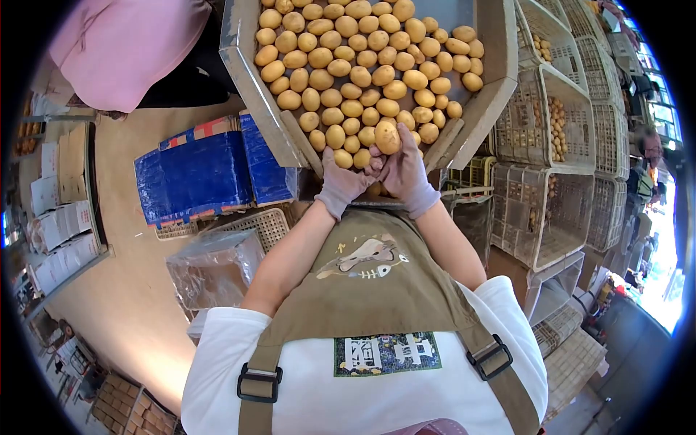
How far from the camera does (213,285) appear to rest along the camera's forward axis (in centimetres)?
82.7

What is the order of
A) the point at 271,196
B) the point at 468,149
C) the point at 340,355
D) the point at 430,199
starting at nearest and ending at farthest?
the point at 340,355, the point at 430,199, the point at 468,149, the point at 271,196

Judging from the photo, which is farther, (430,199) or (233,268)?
(233,268)

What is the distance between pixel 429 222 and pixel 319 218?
0.19 metres

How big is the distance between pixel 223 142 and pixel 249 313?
835mm

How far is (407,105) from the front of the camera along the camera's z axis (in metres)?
0.45

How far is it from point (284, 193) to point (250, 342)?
684mm

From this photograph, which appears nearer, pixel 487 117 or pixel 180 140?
pixel 487 117

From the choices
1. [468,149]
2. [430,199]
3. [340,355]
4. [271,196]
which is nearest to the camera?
[340,355]

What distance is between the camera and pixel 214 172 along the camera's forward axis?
0.84 m

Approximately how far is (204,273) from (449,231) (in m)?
1.03

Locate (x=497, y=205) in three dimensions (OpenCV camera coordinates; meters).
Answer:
(0.615, -0.050, 0.779)

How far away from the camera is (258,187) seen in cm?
83.9

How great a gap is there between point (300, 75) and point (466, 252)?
1.463ft

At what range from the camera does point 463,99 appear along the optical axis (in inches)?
17.49

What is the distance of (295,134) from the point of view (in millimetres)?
397

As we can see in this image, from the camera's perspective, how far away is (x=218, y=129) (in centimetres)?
79.0

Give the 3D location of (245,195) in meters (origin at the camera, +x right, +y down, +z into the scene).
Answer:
(-0.451, -0.098, 0.901)

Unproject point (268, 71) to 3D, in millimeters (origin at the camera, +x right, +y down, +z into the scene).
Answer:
(-160, -290, 356)

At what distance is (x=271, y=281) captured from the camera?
12.99 inches

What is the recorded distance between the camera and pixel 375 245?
0.34 m

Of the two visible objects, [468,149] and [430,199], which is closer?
[430,199]

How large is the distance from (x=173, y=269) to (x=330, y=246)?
876mm
